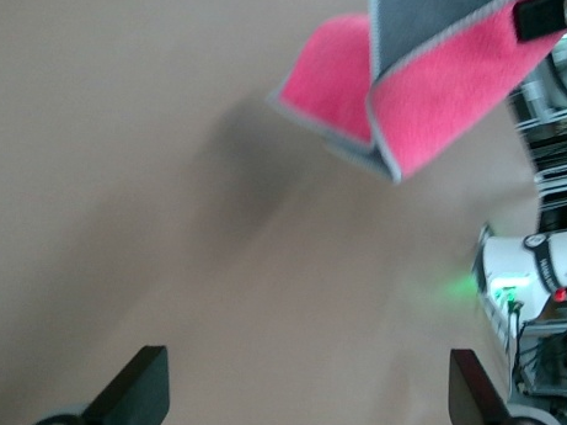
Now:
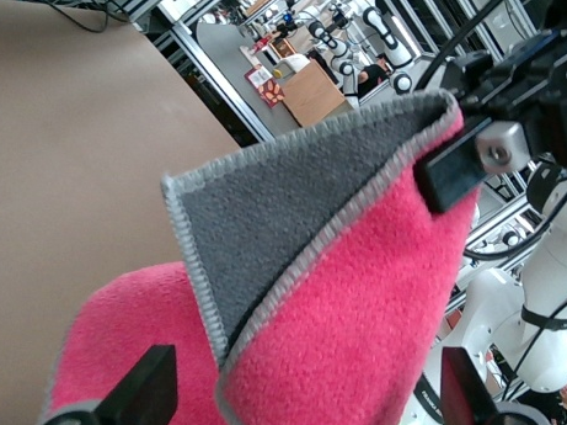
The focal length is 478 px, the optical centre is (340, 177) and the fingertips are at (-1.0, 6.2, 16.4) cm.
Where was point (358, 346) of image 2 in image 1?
[439, 96]
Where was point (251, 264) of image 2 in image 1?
[404, 35]
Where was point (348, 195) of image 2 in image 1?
[468, 12]
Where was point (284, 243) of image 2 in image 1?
[426, 29]
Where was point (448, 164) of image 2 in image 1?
[538, 10]
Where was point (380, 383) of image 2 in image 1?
[443, 118]
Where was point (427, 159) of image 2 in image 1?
[523, 3]
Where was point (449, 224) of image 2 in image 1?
[527, 51]
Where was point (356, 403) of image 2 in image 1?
[426, 121]
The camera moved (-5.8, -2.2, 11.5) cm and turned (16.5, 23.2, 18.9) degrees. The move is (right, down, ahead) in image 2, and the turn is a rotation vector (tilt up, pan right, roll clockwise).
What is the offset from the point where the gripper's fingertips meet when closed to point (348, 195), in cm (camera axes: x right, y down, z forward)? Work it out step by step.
Match in image 1: (468, 12)
Lens distortion: small
Without the rotation = (468, 12) rotated by (-16.5, -23.2, -18.9) degrees = (237, 157)
Parallax in x = 237 - 348 = -111 px
Pixels from centre = 237 - 340 = -103 px
Depth = (focal length × move right - pixels from centre × move ahead) / parallax = (478 × (-5.8) - (-103) × 11.5) / (-111) = (-2772.4 - (-1184.5)) / (-111) = -1587.9 / (-111) = 14.3 cm
Right of the camera = (x - centre x) × depth / focal length = (348 - 340) × 14.3 / 478 = 0.2 cm
Down from the camera = (y - centre y) × depth / focal length = (195 - 177) × 14.3 / 478 = 0.5 cm
From the fingertips = (right, down, depth) - fingertips = (0.2, 0.5, 14.3) - (-1.0, 6.2, 16.4) = (1.2, -5.7, -2.1) cm
Between the fingers? no
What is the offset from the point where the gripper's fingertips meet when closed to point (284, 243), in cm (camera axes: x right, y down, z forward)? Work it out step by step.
Match in image 1: (426, 29)
Lens distortion: small
Without the rotation = (426, 29) rotated by (-16.5, -23.2, -18.9) degrees = (203, 181)
Parallax in x = 203 - 284 = -81 px
Pixels from centre = 203 - 340 = -137 px
Depth = (focal length × move right - pixels from centre × move ahead) / parallax = (478 × (-5.8) - (-137) × 11.5) / (-81) = (-2772.4 - (-1575.5)) / (-81) = -1196.9 / (-81) = 14.8 cm
Right of the camera = (x - centre x) × depth / focal length = (284 - 340) × 14.8 / 478 = -1.7 cm
Down from the camera = (y - centre y) × depth / focal length = (243 - 177) × 14.8 / 478 = 2.0 cm
From the fingertips = (right, down, depth) - fingertips = (-1.7, 2.0, 14.8) - (-1.0, 6.2, 16.4) = (-0.7, -4.2, -1.6) cm
Between the fingers? no
